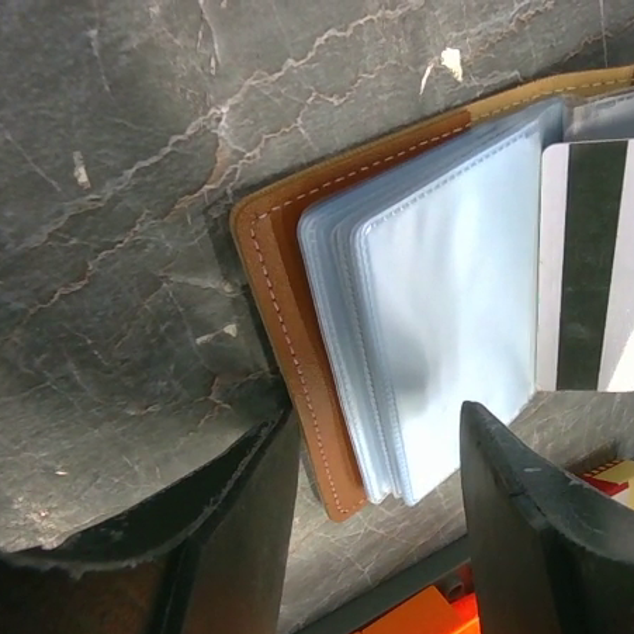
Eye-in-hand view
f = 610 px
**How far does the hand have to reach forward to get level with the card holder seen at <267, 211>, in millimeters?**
11 mm.

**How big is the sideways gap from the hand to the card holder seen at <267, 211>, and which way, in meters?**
About 0.020 m left, I think.

